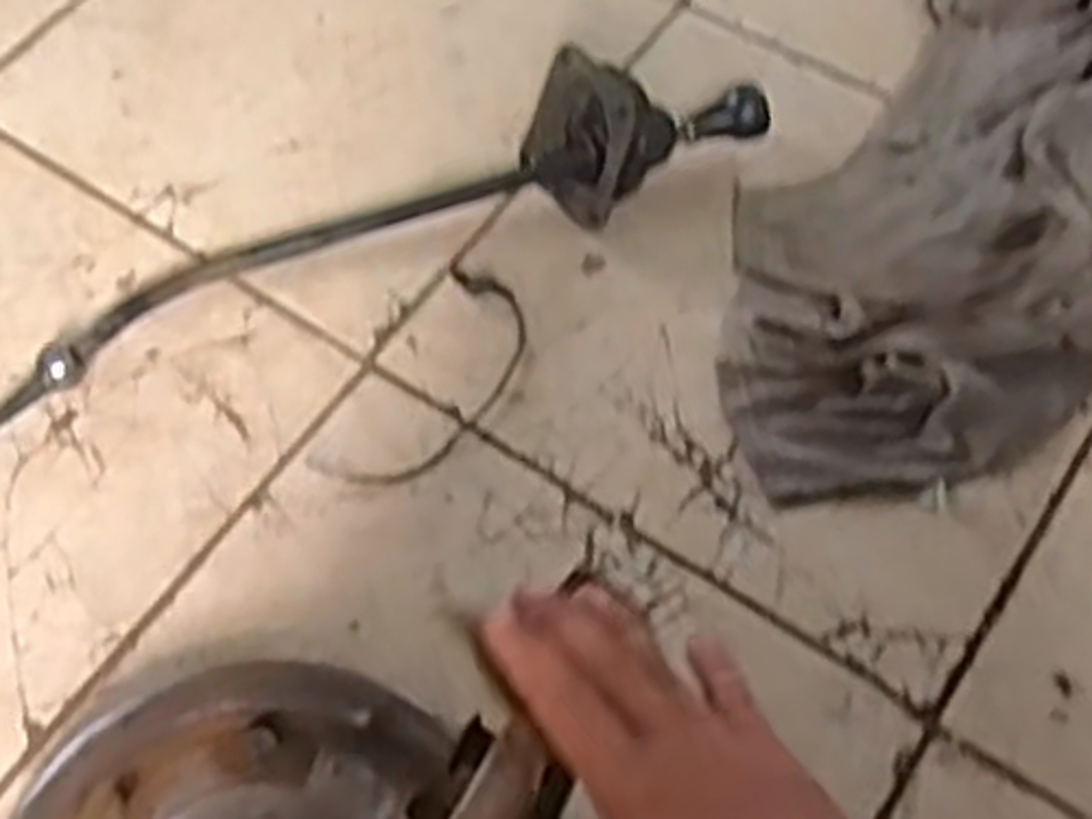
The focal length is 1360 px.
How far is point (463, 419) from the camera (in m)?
0.914
